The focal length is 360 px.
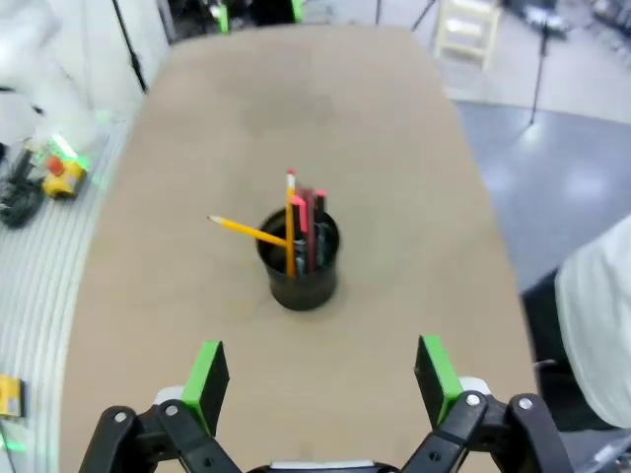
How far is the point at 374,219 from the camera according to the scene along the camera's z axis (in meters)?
0.472

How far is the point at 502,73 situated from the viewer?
7.523 feet

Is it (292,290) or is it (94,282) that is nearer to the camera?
(292,290)

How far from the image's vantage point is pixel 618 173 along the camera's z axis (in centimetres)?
179.0

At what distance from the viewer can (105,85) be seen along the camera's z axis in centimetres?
157.1

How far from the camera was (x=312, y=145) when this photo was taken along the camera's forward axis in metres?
0.544

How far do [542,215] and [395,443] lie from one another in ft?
5.722

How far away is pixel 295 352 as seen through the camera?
388mm

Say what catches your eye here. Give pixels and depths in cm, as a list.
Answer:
- holder [298, 258]: 37.2 cm

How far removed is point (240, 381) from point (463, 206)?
1.235 ft

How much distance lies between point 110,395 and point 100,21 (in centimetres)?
178.5

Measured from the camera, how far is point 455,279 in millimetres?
426

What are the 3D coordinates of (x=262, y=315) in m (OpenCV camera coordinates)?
(-0.063, 0.083, 0.410)

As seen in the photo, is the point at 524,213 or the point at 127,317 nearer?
the point at 127,317

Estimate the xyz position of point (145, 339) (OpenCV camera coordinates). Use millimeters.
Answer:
(-209, 116, 394)

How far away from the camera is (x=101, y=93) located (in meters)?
1.606

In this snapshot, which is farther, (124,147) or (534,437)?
(124,147)

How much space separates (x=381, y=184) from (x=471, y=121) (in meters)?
1.855
